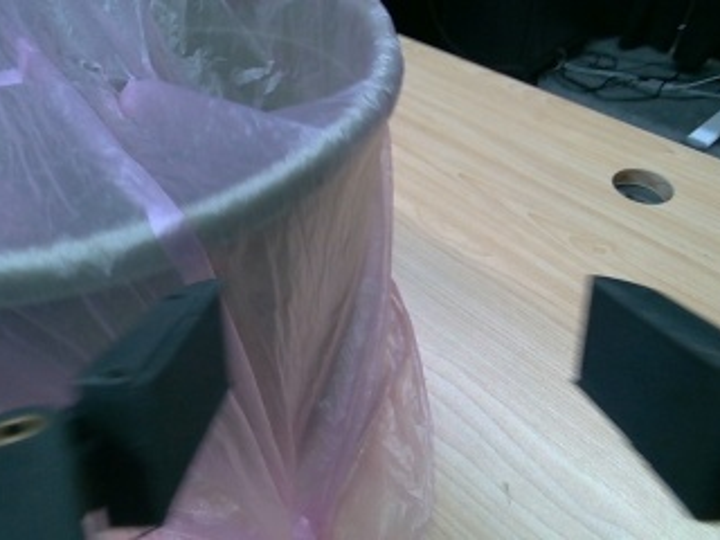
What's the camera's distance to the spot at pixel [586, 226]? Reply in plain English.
0.391 meters, roughly.
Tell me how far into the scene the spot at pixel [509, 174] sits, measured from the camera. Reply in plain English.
It's 0.439 meters away.
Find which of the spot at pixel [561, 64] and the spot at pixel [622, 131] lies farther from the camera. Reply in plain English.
It would be the spot at pixel [561, 64].
